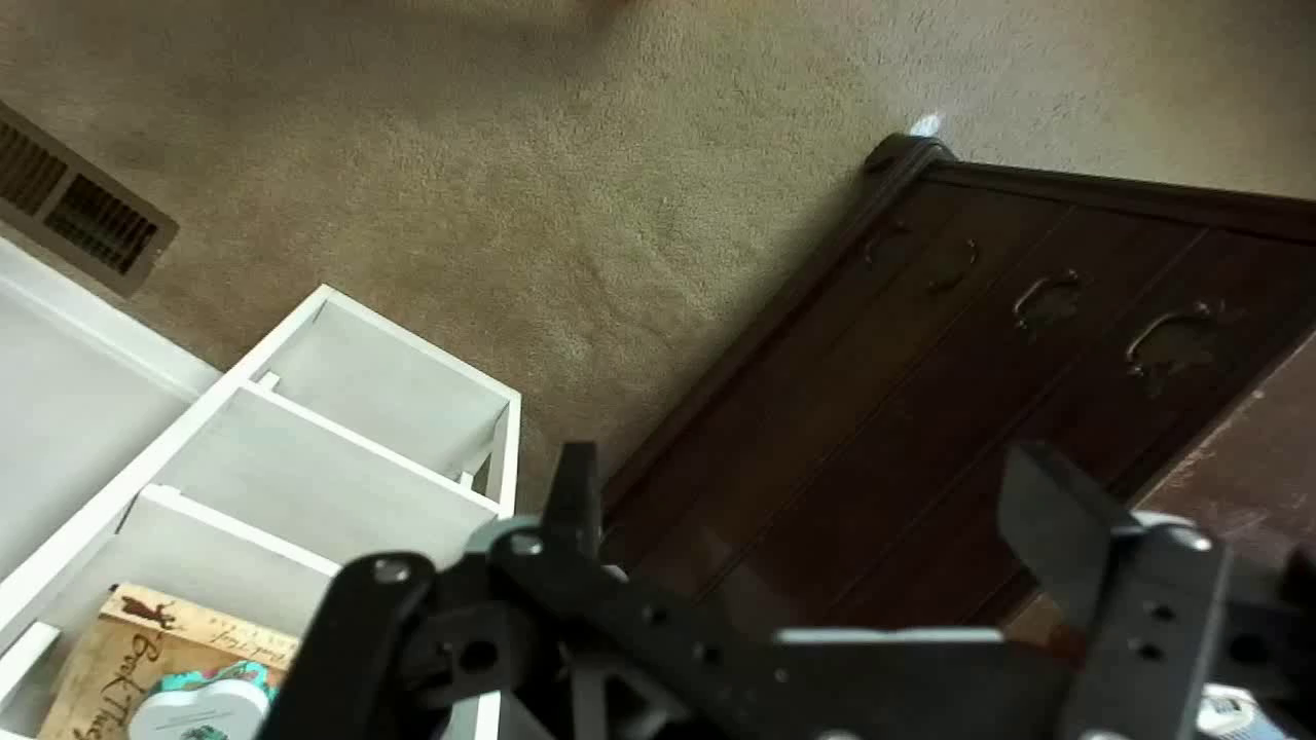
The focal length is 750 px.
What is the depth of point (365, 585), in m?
0.104
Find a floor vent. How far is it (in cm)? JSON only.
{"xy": [75, 212], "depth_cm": 103.1}
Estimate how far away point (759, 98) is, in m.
1.101
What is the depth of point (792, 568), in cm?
74.3
